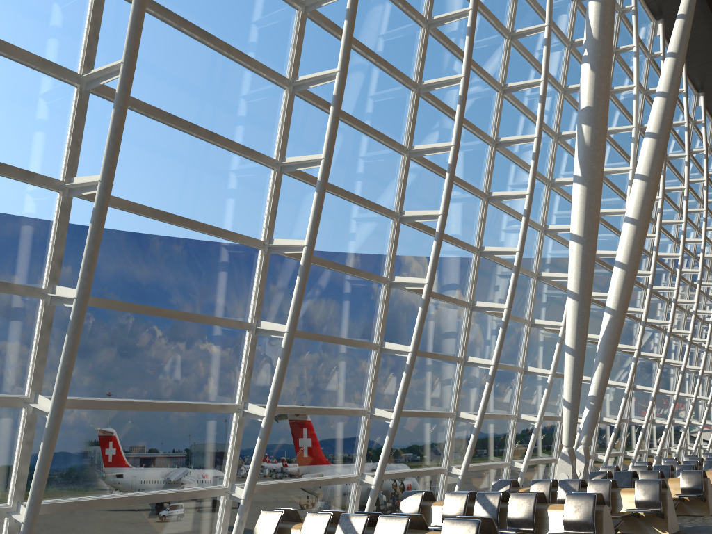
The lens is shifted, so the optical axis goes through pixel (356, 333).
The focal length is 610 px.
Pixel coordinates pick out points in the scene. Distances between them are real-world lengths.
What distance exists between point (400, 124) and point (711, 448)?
91.6 ft

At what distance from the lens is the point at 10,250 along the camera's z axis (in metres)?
6.02

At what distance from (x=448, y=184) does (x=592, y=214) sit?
396cm

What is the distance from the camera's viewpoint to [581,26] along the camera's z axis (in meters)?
15.1

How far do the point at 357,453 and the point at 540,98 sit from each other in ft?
25.0

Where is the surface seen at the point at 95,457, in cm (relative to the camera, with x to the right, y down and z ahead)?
(-292, 139, 688)

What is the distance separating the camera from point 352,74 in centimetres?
933

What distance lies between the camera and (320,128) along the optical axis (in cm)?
894

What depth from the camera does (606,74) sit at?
11720 mm

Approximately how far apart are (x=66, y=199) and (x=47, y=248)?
54cm

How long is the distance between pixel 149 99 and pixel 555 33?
10788 millimetres

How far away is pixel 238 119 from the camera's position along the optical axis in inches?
309

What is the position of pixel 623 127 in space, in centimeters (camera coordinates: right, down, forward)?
(707, -545, 1621)

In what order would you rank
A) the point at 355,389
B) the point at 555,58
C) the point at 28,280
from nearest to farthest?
the point at 28,280 < the point at 355,389 < the point at 555,58

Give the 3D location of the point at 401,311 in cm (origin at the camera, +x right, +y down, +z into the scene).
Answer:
(80, -38, 1078)

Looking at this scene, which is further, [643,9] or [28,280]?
[643,9]

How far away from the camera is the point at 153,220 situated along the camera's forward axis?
712cm

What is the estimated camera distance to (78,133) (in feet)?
20.8

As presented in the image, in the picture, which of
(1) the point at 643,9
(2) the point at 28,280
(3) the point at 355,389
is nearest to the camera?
(2) the point at 28,280

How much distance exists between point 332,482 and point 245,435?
1.98 m

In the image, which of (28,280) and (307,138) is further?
(307,138)

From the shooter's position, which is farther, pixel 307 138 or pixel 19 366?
pixel 307 138

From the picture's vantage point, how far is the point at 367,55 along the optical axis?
950 centimetres
